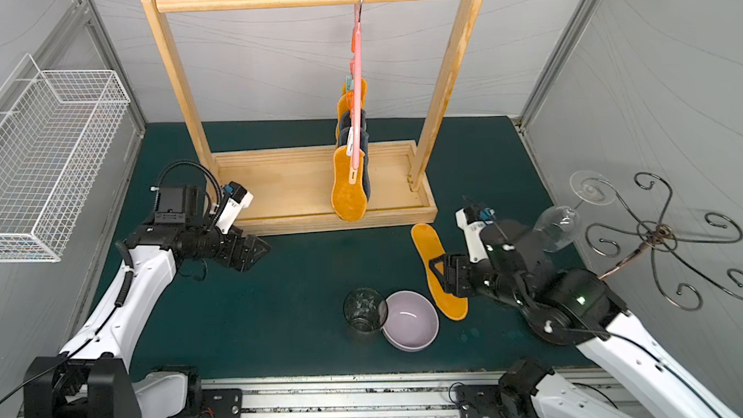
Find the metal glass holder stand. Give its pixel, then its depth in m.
(659, 236), 0.630 m
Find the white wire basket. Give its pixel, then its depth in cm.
(55, 131), 77.6 cm
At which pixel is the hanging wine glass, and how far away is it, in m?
(592, 187), 0.680 m
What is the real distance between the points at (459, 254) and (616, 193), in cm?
28.4
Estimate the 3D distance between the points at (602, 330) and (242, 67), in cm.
95.9
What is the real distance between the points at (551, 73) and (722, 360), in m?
0.799
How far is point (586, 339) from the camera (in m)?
0.476
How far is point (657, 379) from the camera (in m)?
0.442
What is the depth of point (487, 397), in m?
0.765
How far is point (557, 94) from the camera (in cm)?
112.2
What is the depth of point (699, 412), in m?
0.423
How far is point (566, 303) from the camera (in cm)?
48.9
